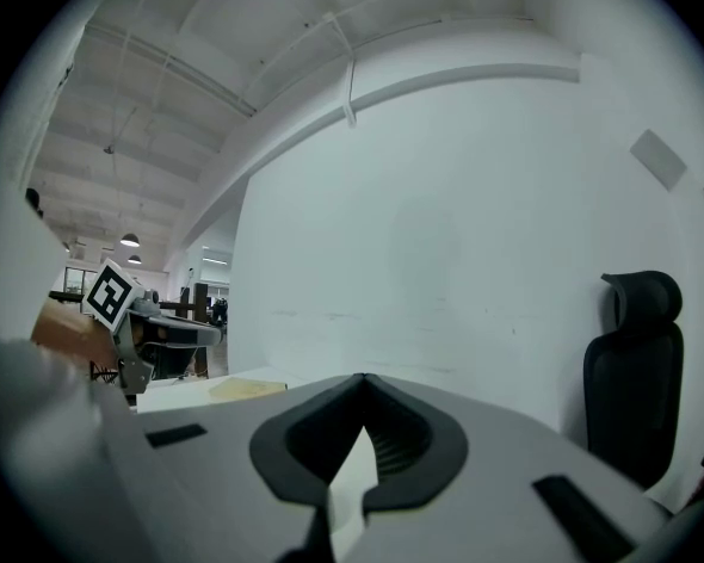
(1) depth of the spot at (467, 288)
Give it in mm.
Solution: I'd estimate 456 millimetres.
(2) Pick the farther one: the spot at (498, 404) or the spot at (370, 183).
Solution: The spot at (370, 183) sits farther back.
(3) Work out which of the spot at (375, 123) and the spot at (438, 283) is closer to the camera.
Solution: The spot at (438, 283).
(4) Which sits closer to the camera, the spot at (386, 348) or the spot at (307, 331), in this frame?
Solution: The spot at (386, 348) is nearer.
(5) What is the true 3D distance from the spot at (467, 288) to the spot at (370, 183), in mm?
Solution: Straight line: 543 millimetres.
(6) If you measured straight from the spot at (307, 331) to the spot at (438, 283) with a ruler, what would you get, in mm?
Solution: About 554 millimetres apart.
